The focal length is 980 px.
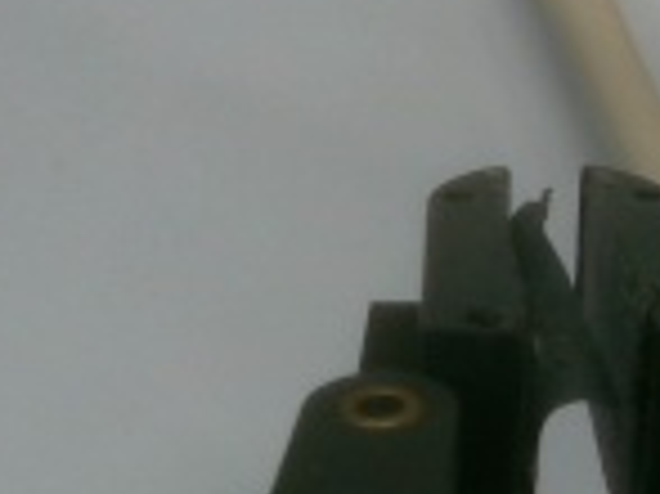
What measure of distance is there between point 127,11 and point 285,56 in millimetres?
44

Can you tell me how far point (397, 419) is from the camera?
2.77 inches

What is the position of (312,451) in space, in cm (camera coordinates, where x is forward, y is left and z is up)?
(6.7, 0.1, -1.4)

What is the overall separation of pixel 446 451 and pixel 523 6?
182 mm

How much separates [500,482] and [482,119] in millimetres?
148

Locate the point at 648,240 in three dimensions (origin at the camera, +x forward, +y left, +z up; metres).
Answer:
(0.086, -0.029, 0.001)

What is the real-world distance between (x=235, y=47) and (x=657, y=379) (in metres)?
0.180

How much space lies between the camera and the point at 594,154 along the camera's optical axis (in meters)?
0.208

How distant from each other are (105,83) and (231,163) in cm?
4.1

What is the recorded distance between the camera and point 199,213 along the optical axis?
0.717 feet

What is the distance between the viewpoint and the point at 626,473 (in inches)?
3.10

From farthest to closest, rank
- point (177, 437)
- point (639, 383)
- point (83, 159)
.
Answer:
point (83, 159) > point (177, 437) > point (639, 383)

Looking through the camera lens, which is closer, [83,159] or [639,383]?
[639,383]

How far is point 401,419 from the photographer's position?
0.230 ft

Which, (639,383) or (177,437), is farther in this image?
(177,437)

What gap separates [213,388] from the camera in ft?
0.654

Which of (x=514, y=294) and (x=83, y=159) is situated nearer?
(x=514, y=294)

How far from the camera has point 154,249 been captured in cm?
21.6

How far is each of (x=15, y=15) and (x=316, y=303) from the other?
11.5 centimetres

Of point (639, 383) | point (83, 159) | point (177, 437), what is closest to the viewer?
point (639, 383)

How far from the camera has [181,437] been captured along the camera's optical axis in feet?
0.644

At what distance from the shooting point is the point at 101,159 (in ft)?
0.753

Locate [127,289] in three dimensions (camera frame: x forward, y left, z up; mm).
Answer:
(213, 41, -9)
